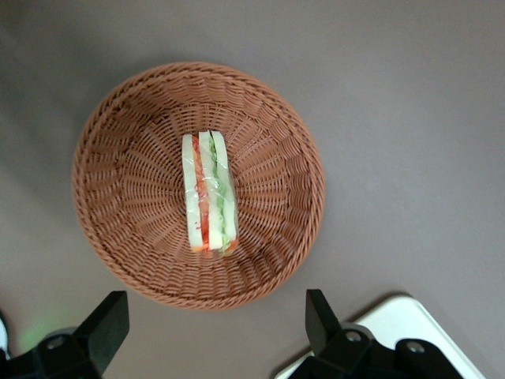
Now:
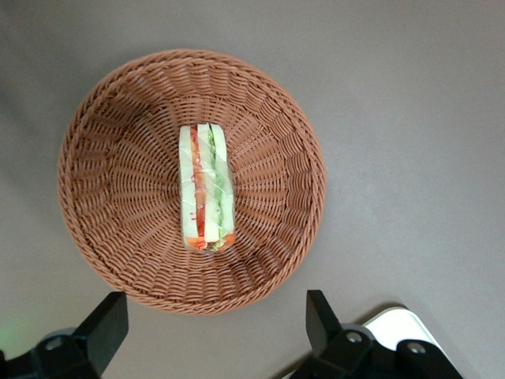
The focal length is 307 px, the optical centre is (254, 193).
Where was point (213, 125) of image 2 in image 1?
[213, 132]
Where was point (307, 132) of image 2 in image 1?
[304, 135]
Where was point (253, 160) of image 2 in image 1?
[254, 163]
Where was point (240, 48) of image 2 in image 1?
[236, 54]
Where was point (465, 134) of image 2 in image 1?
[466, 125]
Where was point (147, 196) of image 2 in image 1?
[156, 201]
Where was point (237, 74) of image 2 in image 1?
[233, 84]
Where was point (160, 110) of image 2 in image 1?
[163, 119]
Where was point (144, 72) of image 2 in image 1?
[143, 87]
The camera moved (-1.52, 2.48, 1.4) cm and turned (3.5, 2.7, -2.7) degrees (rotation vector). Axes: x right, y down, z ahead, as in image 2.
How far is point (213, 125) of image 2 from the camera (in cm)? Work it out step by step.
Same point in image 1: (213, 132)
Lens distortion: small
Without the rotation = (213, 132) rotated by (-3.5, -2.7, 2.7) degrees = (201, 149)
Disparity in y = 149 - 125 = 24 px
Pixels from centre = 149 - 193 = -44 px
Depth = (focal length × move down - pixels from centre × move ahead) / disparity = (307 × 2.48 - (-44) × 1.4) / 24 = (761.36 - (-61.6)) / 24 = 822.96 / 24 = 34.3 cm
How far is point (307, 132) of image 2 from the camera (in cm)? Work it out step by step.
Same point in image 1: (304, 135)
Lens distortion: small
Without the rotation = (304, 135) rotated by (-3.5, -2.7, 2.7) degrees = (291, 157)
Disparity in y = 157 - 132 = 25 px
Pixels from centre = 157 - 193 = -36 px
Depth = (focal length × move down - pixels from centre × move ahead) / disparity = (307 × 2.48 - (-36) × 1.4) / 25 = (761.36 - (-50.4)) / 25 = 811.76 / 25 = 32.5 cm
